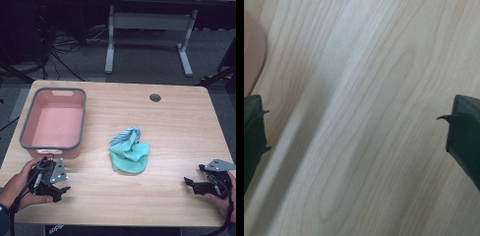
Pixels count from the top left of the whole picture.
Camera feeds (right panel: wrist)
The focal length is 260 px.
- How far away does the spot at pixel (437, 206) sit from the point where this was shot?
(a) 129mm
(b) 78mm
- (a) 129mm
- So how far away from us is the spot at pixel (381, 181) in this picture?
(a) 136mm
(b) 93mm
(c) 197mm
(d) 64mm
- (a) 136mm
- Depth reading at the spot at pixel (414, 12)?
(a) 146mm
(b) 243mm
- (a) 146mm
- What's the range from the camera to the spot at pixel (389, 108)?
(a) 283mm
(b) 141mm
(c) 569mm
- (b) 141mm
